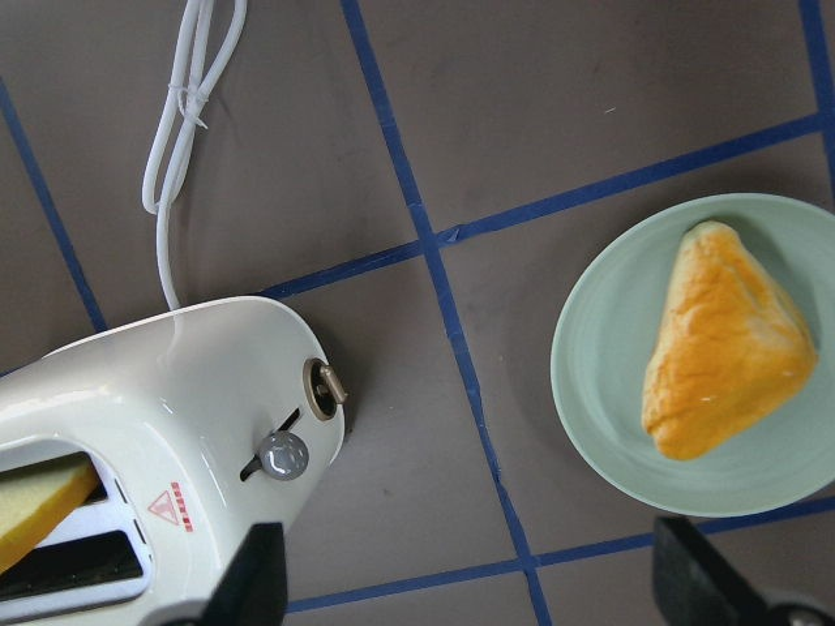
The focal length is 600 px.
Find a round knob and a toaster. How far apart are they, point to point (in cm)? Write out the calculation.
Round knob: at (282, 453), depth ≈ 28.2 cm
Toaster: at (204, 414), depth ≈ 27.4 cm
Gap across the image ≈ 3.9 cm
Depth gap = 28.2 - 27.4 = 0.8 cm
Distance = √(gap across the image² + depth gap²) = √(3.9² + 0.8²) = 4.0 cm
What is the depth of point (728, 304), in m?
0.328
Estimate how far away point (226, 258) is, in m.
0.407
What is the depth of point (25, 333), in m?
0.443
